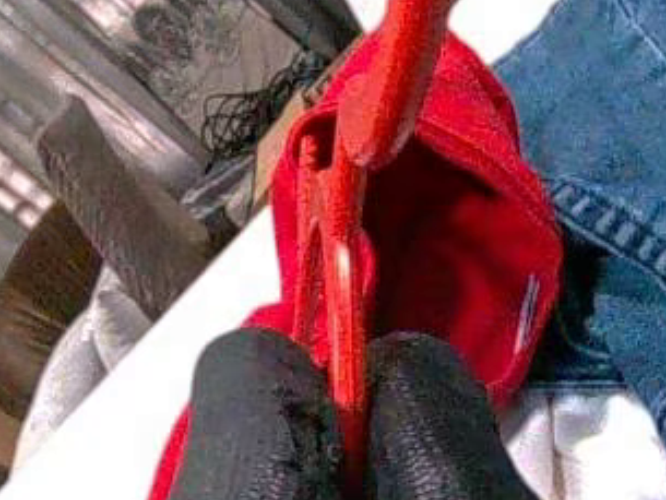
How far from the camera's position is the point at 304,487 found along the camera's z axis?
6.5cm

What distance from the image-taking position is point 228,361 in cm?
8.1

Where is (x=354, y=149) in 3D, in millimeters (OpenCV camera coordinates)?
(2, -9, 80)

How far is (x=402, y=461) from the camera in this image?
70 millimetres

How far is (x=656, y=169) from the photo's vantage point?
0.243m

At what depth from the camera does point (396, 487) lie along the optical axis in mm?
69

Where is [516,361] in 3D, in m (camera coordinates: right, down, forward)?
(0.047, 0.029, 0.229)

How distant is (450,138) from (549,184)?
6.5 centimetres

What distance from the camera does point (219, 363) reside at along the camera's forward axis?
8.2cm

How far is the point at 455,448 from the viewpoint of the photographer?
0.071 meters

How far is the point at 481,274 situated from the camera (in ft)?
0.774

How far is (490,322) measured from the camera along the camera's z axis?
23.6cm

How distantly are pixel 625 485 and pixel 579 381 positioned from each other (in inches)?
1.34

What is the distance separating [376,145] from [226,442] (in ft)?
0.092

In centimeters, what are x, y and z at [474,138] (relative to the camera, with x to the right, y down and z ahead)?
(3.2, -2.5, 20.5)

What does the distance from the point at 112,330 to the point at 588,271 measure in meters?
1.371

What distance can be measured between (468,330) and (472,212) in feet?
0.103
